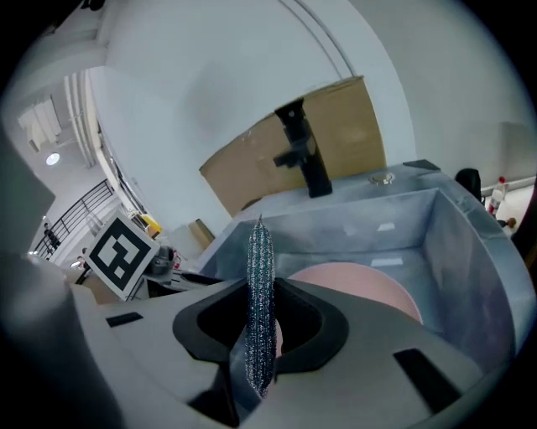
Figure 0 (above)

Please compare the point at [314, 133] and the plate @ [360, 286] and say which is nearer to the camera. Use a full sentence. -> Of the point at [314, 133] and the plate @ [360, 286], nearest the camera position is the plate @ [360, 286].
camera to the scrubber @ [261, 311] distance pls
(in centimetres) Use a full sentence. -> In this image, the depth of the scrubber @ [261, 311] is roughly 8.4 centimetres.
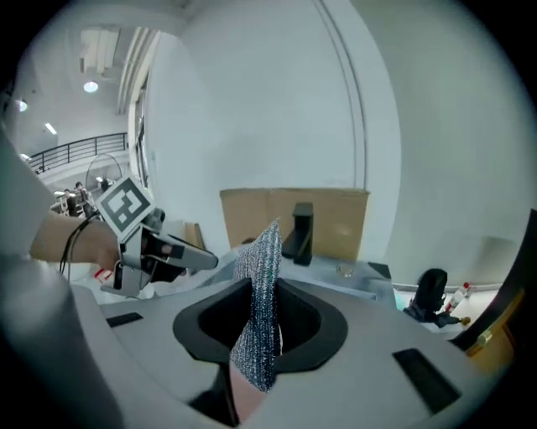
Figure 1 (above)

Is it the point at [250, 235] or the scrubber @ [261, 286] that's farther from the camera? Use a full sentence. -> Checking the point at [250, 235] against the scrubber @ [261, 286], the farther from the camera turns out to be the point at [250, 235].
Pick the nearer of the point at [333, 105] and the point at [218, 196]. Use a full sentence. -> Looking at the point at [333, 105] and the point at [218, 196], what sits nearer the lens is the point at [333, 105].
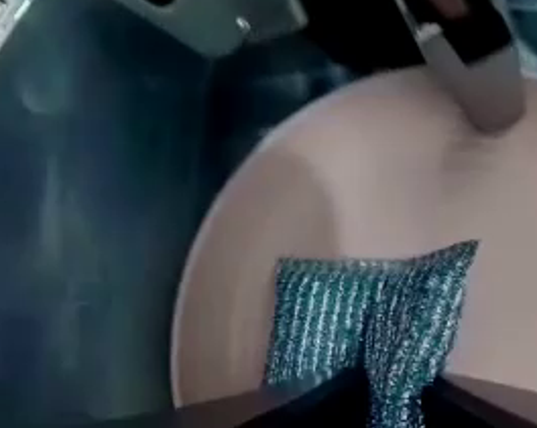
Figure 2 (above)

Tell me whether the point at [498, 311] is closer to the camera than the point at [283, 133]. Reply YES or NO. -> YES
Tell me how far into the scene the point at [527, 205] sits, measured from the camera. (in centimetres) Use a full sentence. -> From where the picture was taken, the point at [527, 205] is about 10.5 centimetres away.
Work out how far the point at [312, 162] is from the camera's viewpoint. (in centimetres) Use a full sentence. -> The range from the camera to the point at [312, 162] is 14.2 centimetres.
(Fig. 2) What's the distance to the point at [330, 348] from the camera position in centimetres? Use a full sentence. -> Looking through the camera, the point at [330, 348] is about 10.6 centimetres away.
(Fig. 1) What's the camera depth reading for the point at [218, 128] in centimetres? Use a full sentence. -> The photo places the point at [218, 128] at a depth of 50.2 centimetres.
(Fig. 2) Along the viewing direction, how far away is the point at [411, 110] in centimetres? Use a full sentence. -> From where the picture was taken, the point at [411, 110] is about 12.8 centimetres away.
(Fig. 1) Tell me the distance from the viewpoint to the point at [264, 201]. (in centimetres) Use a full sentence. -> Seen from the camera, the point at [264, 201] lies at a depth of 44.9 centimetres.
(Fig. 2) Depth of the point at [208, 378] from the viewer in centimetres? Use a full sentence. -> The distance from the camera to the point at [208, 378] is 12.9 centimetres.
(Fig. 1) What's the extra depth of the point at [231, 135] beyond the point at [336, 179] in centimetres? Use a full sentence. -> The extra depth of the point at [231, 135] over the point at [336, 179] is 14.5 centimetres.
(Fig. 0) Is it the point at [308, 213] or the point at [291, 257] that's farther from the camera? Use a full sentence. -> Of the two, the point at [308, 213] and the point at [291, 257], the farther is the point at [291, 257].
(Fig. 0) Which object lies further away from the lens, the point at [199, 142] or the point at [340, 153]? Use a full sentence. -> Of the point at [199, 142] and the point at [340, 153], the one farther from the camera is the point at [199, 142].
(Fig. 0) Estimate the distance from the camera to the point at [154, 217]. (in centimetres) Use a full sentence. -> The distance from the camera to the point at [154, 217] comes out to 132.1 centimetres.
